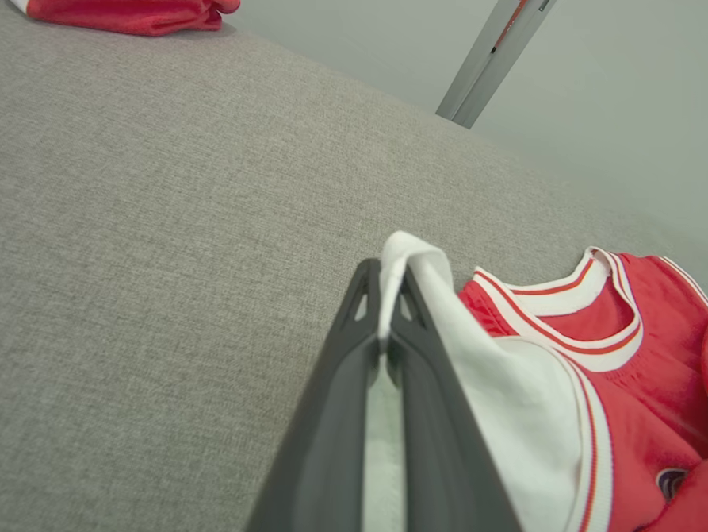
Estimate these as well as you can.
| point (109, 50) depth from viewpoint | 24 centimeters |
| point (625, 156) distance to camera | 70 centimeters |
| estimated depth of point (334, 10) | 58 centimeters |
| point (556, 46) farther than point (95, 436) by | 46 centimeters |
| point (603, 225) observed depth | 35 centimeters |
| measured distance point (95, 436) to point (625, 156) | 87 centimeters |
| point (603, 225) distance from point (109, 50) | 42 centimeters |
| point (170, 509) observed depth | 12 centimeters |
